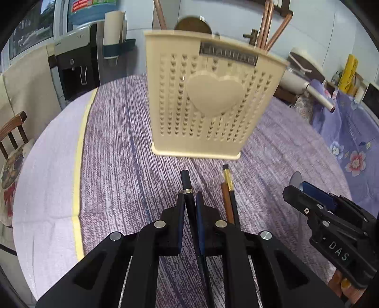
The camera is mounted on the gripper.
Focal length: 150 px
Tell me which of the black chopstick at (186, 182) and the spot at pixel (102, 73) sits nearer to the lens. The black chopstick at (186, 182).
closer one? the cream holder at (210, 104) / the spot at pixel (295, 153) The cream holder at (210, 104).
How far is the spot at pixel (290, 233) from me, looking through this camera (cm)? 14.0 cm.
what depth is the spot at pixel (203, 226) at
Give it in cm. 7.4 cm.
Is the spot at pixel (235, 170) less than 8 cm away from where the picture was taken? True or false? False.
